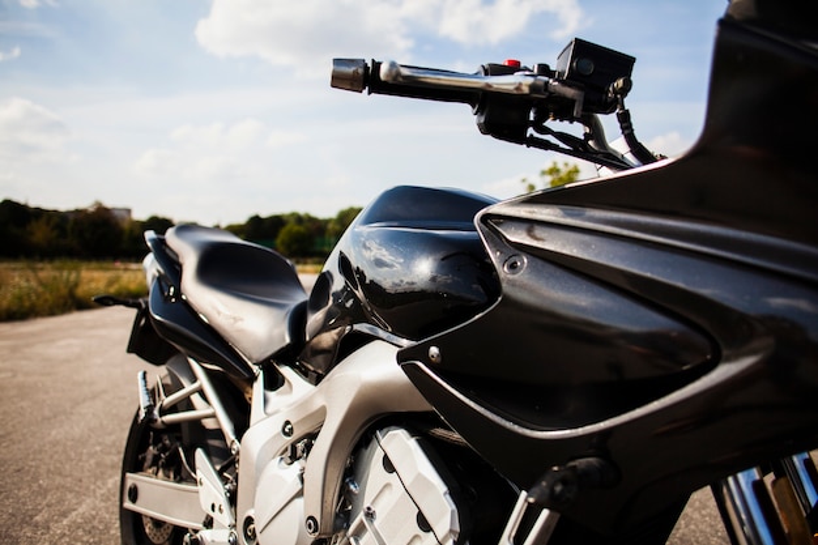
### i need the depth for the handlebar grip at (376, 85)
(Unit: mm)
725

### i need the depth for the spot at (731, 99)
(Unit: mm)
558

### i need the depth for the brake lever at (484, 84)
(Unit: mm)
681

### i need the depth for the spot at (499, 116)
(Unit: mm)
719

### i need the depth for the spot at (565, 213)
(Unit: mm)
637

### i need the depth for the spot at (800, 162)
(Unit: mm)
550

